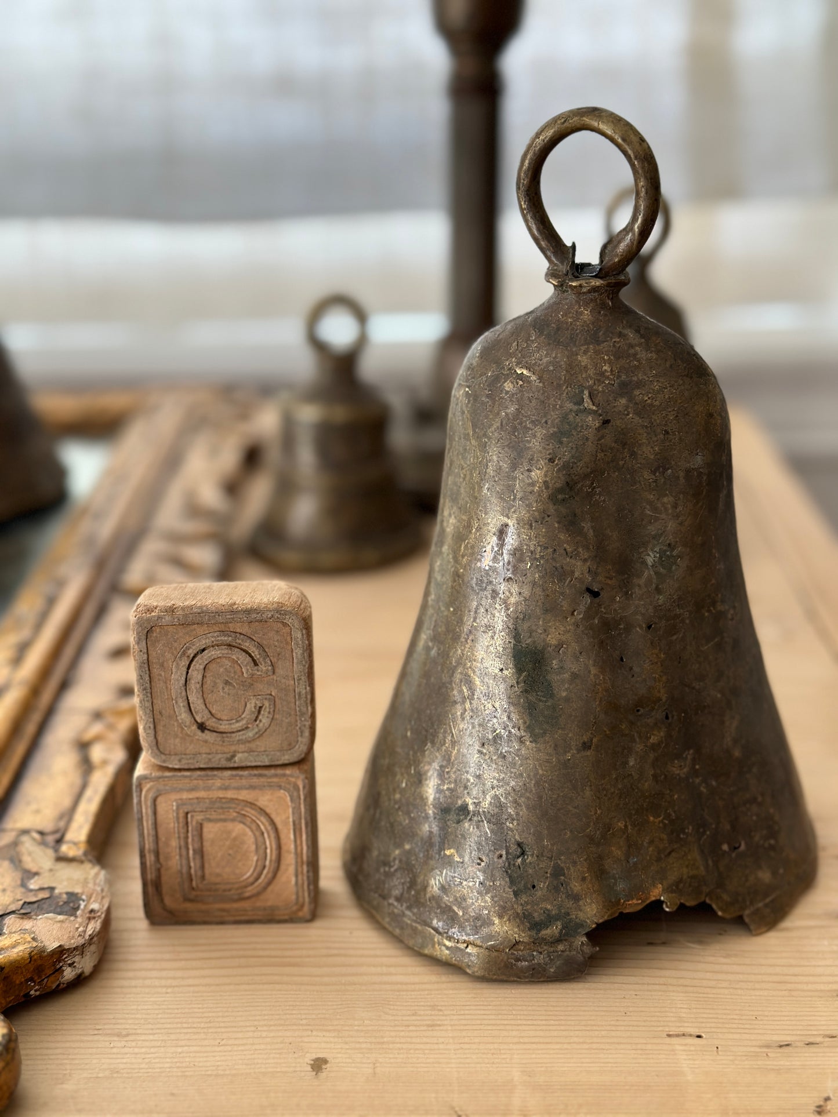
Operator: Find the distance between the wooden alphabet block at (x=224, y=673) and the camera.
Robot: approx. 36.2 centimetres
Operator: Which has the larger depth value, the stacked wooden block at (x=226, y=753) or the smaller bronze bell at (x=334, y=469)?
Robot: the smaller bronze bell
Operator: How far is the smaller bronze bell at (x=334, y=469) from the bell's hanging loop at (x=642, y=192)?
Robot: approx. 22.5 centimetres
Operator: checking depth order, the spot at pixel (x=549, y=703) or the spot at pixel (x=596, y=187) nearer the camera?
Robot: the spot at pixel (x=549, y=703)
Operator: Depth of the bell's hanging loop at (x=642, y=192) from the viewer?
Robot: approx. 34.1 centimetres
Operator: i need the depth for the spot at pixel (x=382, y=952)
Robot: approx. 36.9 centimetres
Operator: is the spot at pixel (x=180, y=675) closer than 20 centimetres to the camera
(Y/N)
Robot: N
